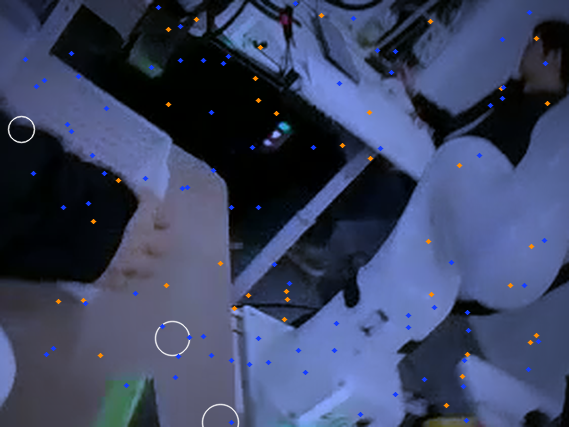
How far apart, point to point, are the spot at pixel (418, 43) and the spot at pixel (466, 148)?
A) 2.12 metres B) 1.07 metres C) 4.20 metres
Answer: C
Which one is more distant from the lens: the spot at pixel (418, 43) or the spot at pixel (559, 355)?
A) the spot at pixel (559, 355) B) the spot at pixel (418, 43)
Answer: B
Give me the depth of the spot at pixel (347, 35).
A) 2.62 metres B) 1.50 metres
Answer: A
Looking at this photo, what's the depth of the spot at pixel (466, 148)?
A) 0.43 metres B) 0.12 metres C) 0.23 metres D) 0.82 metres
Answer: D
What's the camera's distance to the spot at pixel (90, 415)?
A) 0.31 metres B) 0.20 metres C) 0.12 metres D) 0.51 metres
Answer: D
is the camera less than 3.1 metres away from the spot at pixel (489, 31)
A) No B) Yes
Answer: A
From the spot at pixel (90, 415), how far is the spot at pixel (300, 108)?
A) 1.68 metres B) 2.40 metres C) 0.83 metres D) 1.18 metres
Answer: B
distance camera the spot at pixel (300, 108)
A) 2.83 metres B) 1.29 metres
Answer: A
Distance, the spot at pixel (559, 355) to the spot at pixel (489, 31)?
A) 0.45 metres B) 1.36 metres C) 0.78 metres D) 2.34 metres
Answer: D
